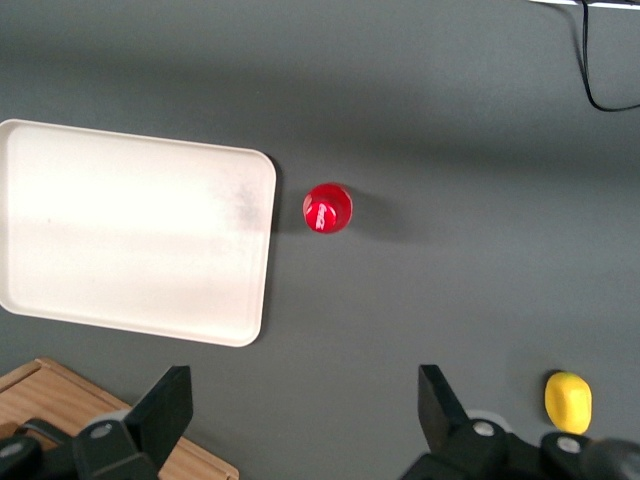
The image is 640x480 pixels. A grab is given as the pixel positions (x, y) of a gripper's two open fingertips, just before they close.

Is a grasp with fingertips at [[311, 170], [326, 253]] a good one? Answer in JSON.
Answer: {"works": true}

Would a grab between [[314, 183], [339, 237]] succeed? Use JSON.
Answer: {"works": true}

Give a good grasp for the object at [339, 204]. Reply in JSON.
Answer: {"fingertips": [[293, 196], [356, 221]]}

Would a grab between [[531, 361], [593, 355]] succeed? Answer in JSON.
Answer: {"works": false, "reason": "misses"}

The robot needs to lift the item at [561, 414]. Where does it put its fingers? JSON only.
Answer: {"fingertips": [[531, 408], [596, 402]]}

